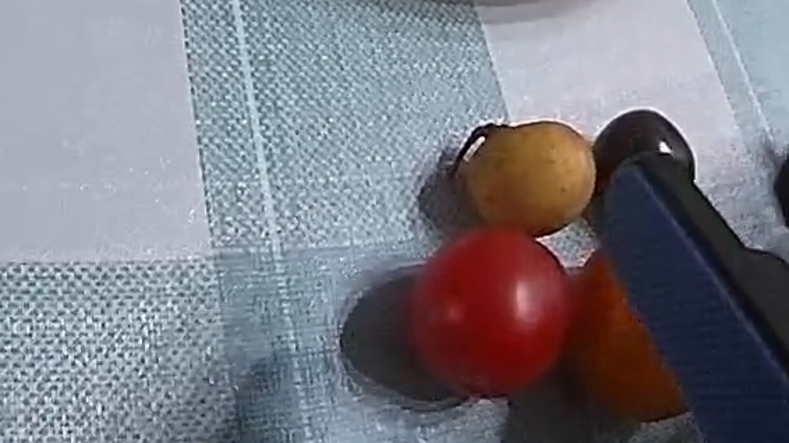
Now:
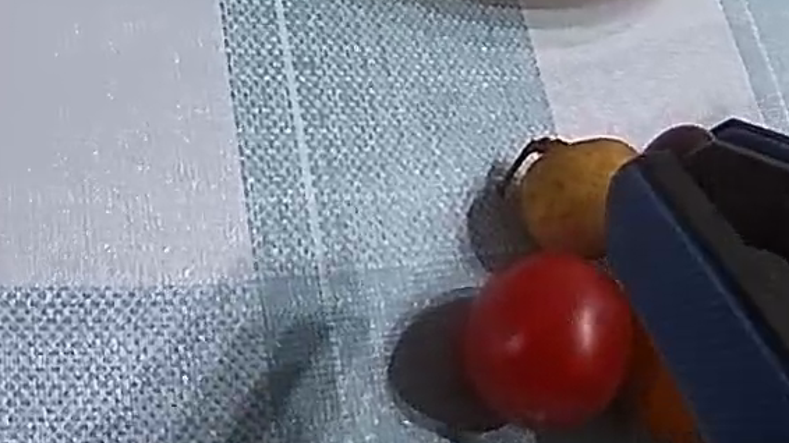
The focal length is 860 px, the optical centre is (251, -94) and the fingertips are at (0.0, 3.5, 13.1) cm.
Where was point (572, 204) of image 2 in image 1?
[508, 181]
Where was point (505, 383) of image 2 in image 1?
[446, 352]
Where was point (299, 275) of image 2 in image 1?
[253, 252]
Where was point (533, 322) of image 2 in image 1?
[471, 293]
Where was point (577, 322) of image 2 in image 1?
[514, 293]
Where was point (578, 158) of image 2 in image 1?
[516, 140]
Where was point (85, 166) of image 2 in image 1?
[60, 157]
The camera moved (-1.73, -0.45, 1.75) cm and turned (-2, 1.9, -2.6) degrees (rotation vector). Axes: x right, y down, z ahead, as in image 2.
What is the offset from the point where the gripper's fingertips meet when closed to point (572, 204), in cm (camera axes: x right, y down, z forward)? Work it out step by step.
In image 1: (508, 181)
Lens distortion: too large to triangulate
Depth by eye ≈ 15.6 cm
Right of the camera ≈ 6.4 cm
Down from the camera ≈ 6.0 cm
From the fingertips = (right, down, depth) - fingertips = (6.4, 6.0, 15.6) - (0.0, 3.5, 13.1) = (6.4, 2.5, 2.5) cm
Would the fingertips close on that exact spot? no
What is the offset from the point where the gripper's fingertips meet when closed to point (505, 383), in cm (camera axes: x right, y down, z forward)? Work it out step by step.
In image 1: (446, 352)
Lens distortion: too large to triangulate
Depth by eye ≈ 12.9 cm
Right of the camera ≈ 4.4 cm
Down from the camera ≈ 8.4 cm
From the fingertips = (right, down, depth) - fingertips = (4.4, 8.4, 12.9) - (0.0, 3.5, 13.1) = (4.4, 4.9, -0.2) cm
Would the fingertips close on that exact spot? no
